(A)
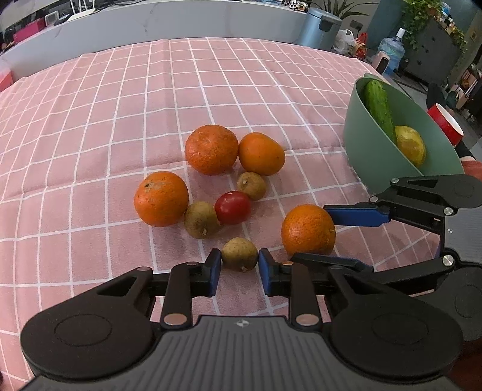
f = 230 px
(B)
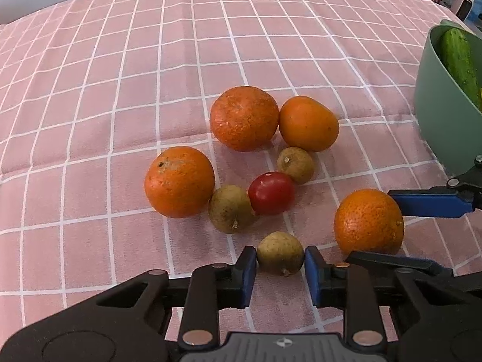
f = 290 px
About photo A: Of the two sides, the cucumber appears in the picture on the right.
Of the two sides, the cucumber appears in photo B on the right.
